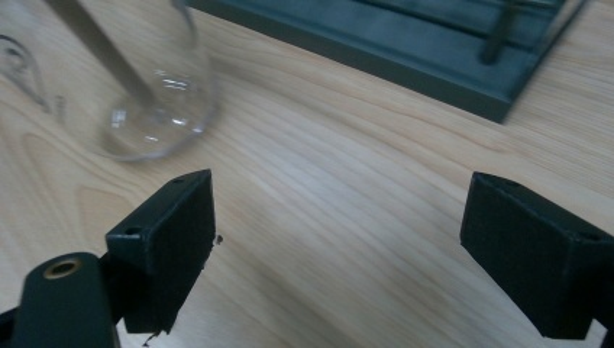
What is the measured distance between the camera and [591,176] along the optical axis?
0.131 meters

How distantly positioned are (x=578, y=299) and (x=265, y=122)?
0.135 metres

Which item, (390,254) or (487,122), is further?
(487,122)

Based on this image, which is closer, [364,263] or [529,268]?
[529,268]

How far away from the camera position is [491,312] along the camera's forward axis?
0.351 feet

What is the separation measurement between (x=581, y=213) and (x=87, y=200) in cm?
21.1

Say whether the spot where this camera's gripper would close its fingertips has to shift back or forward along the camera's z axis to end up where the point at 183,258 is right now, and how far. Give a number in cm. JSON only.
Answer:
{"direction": "back", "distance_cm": 3.8}

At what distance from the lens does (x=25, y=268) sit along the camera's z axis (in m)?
0.130

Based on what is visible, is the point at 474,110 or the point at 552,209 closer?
the point at 552,209

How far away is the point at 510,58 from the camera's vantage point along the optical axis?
0.145 m

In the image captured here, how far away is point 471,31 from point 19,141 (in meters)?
0.244

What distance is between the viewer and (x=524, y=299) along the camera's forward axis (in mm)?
72

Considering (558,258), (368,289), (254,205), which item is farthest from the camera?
(254,205)

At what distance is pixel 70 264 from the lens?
0.199 feet

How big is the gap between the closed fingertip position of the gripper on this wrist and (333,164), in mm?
35

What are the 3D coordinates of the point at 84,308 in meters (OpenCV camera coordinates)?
(-0.035, 0.021, 0.050)

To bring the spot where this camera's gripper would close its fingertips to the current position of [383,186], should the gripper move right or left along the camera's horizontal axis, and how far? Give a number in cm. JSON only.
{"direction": "right", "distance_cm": 2.4}

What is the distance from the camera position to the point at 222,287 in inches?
4.68

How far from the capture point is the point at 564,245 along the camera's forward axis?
0.202ft

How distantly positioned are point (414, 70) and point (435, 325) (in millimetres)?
116

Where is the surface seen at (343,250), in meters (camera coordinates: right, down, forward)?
(0.015, 0.030, 0.123)

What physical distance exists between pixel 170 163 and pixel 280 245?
0.071 metres

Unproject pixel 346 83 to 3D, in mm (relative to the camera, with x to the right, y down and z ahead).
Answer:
(22, -50, 173)

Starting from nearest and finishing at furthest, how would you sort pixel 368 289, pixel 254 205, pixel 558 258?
pixel 558 258
pixel 368 289
pixel 254 205

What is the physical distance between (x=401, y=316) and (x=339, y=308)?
22 mm

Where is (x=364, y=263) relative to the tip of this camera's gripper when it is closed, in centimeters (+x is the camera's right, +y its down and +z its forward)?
(1.3, 2.7, 0.7)

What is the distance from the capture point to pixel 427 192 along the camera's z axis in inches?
5.25
